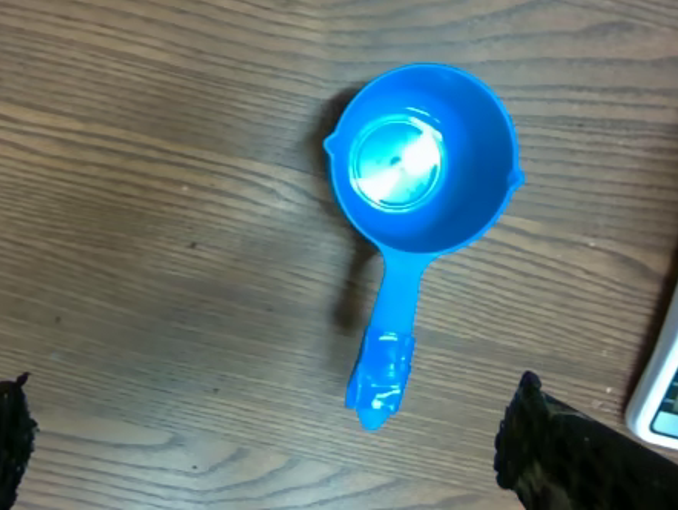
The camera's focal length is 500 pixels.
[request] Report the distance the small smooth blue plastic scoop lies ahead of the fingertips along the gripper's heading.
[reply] About 19.0 centimeters.
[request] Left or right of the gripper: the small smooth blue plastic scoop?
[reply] right
